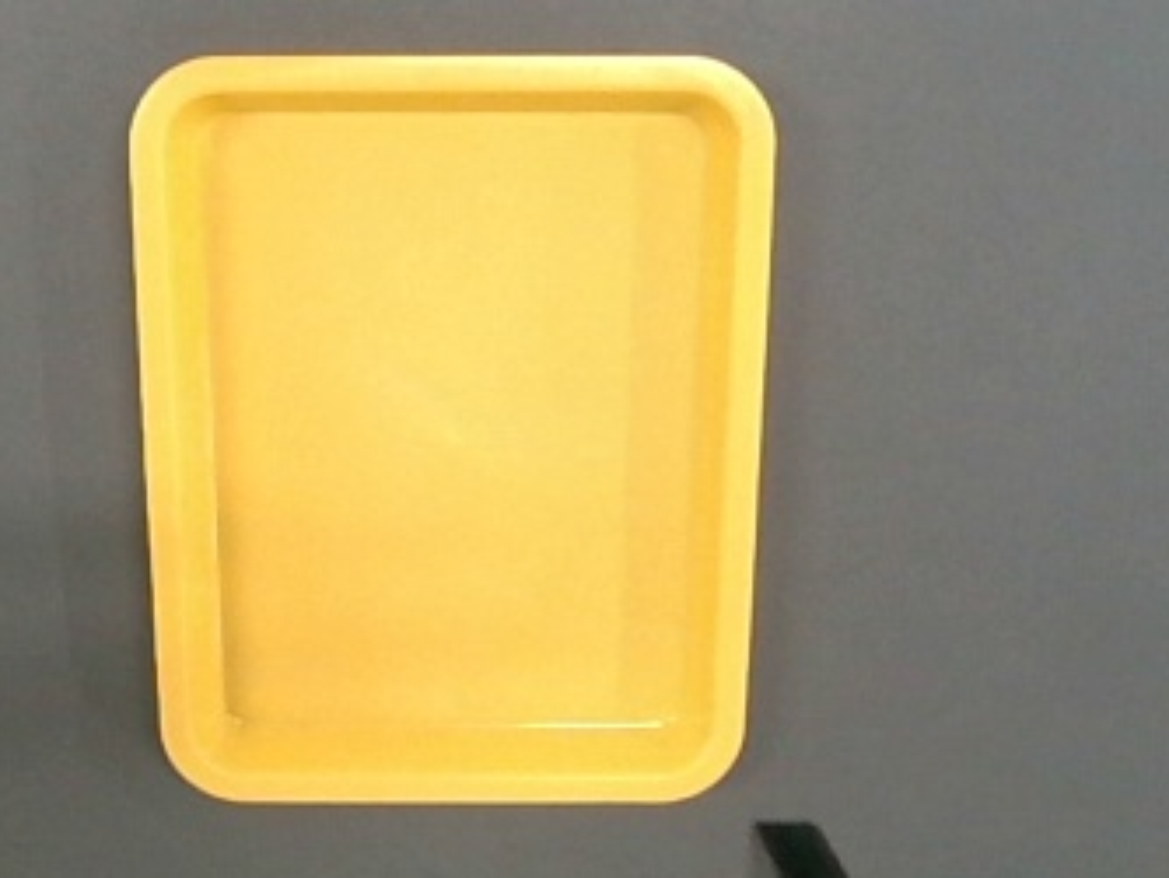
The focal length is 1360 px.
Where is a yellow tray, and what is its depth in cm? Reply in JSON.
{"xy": [449, 295], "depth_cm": 59.4}
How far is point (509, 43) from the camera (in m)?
0.571
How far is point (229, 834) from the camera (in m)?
0.656
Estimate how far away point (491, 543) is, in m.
0.619
